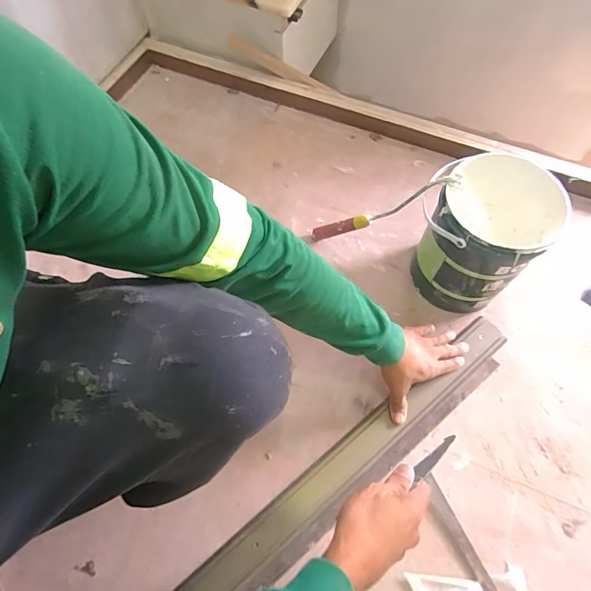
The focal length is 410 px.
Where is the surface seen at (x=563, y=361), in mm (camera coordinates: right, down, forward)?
(445, 110, 672)

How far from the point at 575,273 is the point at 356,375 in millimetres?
439

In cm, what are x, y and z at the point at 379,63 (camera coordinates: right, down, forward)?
(25.0, -68.8, 122.3)

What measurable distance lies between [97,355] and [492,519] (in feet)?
1.906

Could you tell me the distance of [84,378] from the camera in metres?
0.284

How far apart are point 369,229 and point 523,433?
0.430 meters

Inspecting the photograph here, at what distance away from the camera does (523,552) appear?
21.91 inches

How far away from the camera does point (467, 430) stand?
63.2 cm

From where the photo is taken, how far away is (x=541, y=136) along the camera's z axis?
1.144 m

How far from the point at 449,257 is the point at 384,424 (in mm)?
274

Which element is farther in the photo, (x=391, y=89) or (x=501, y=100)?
(x=391, y=89)

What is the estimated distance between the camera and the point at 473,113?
119.9 cm

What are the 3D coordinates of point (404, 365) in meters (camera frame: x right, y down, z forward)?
(0.149, 0.096, 0.554)

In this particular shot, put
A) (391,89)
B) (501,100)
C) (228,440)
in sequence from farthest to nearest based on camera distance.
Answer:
(391,89)
(501,100)
(228,440)

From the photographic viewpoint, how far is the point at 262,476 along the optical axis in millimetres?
606

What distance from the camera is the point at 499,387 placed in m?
0.661

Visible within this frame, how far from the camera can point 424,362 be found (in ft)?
1.916

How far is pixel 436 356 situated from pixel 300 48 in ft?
2.420

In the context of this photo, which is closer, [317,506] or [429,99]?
[317,506]

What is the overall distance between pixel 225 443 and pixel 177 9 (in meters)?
0.980

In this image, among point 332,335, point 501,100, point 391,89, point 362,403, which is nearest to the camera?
point 332,335

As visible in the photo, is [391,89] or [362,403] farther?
[391,89]

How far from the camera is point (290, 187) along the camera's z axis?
852 millimetres
